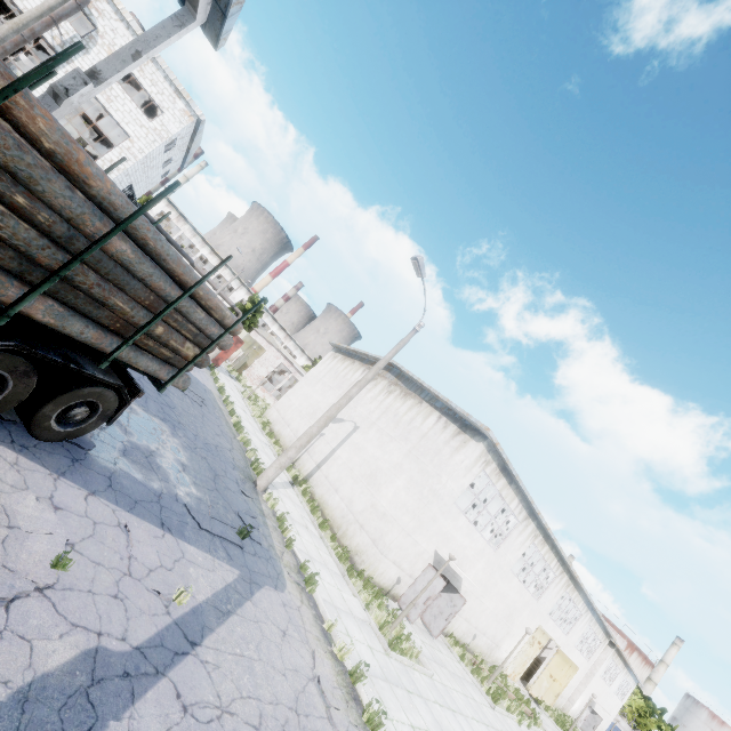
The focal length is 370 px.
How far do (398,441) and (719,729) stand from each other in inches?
4190

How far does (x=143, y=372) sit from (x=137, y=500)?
7.80 feet

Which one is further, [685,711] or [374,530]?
[685,711]

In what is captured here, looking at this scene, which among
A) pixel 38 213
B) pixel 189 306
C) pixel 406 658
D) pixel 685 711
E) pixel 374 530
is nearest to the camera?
pixel 38 213

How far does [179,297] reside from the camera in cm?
564

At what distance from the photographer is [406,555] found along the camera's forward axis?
15789mm

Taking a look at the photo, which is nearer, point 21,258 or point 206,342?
point 21,258

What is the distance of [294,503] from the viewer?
15883 mm

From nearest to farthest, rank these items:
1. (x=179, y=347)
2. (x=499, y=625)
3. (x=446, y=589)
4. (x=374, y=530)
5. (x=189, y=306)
(x=189, y=306)
(x=179, y=347)
(x=374, y=530)
(x=446, y=589)
(x=499, y=625)

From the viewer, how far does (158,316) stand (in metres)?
5.56

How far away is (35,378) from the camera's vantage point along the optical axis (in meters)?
5.16

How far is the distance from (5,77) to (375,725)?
10.5 m

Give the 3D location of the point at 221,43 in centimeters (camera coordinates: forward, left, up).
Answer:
(911, 360, 801)

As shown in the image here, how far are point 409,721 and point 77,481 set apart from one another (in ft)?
29.6

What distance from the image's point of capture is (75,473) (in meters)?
6.01

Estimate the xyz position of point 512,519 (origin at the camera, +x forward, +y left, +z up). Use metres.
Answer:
(29.16, -11.71, -12.25)

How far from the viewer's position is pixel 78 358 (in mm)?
5750

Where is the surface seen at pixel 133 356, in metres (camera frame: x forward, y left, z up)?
(5.86, 3.73, 0.14)

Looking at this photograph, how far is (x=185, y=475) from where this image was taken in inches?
366

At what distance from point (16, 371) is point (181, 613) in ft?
13.5

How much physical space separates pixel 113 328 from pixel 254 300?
158ft

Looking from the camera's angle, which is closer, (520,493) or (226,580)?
(226,580)

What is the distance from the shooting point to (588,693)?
34.8 metres
